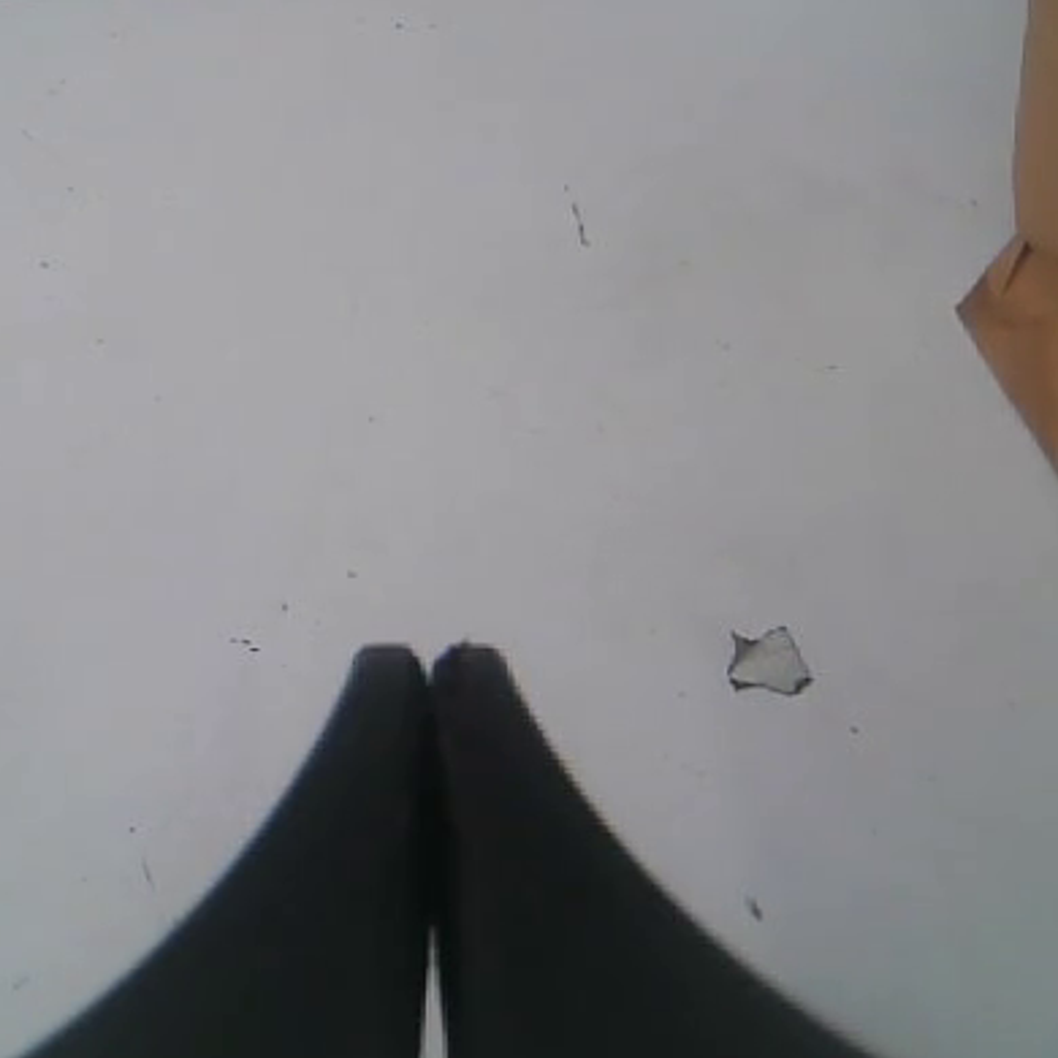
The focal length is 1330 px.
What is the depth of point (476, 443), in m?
0.42
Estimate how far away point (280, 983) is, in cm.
6.8
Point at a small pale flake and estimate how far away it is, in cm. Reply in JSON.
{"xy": [771, 660], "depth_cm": 35.1}
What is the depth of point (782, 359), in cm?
44.4
